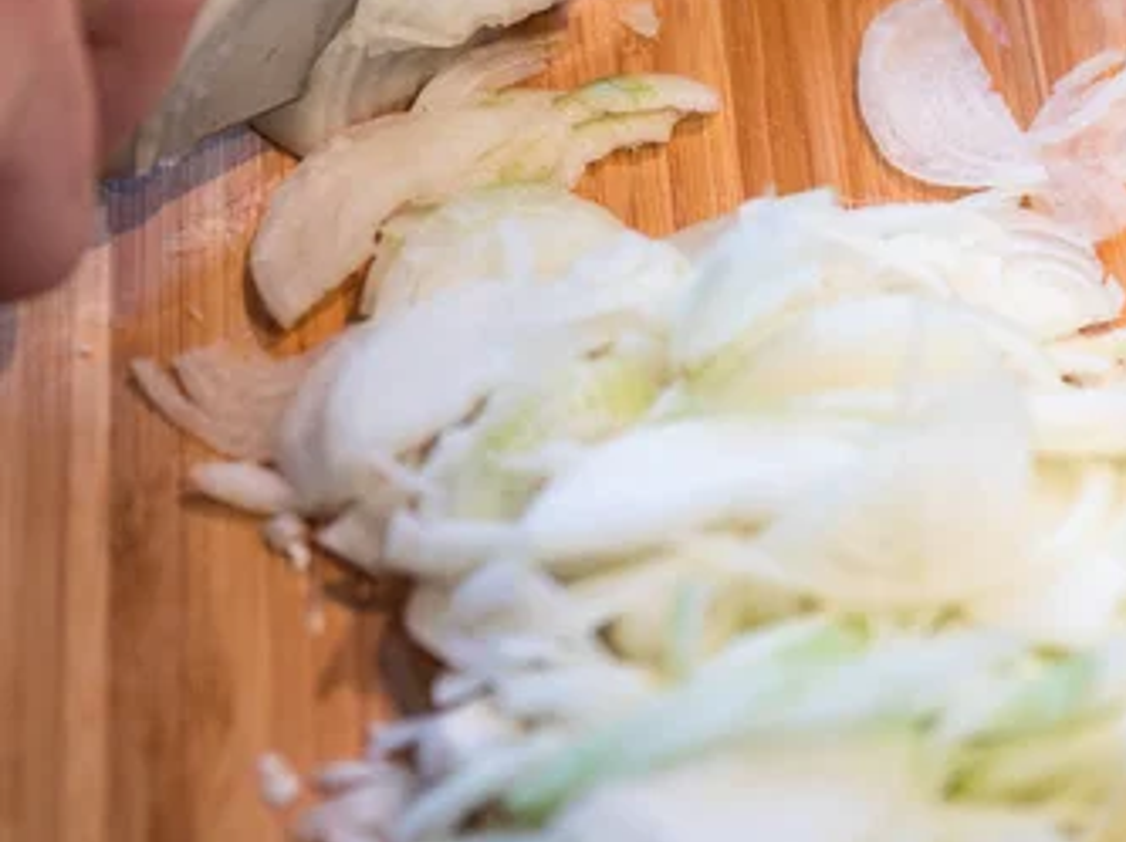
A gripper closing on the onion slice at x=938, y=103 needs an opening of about 1 inch.
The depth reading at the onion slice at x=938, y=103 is 21 inches.
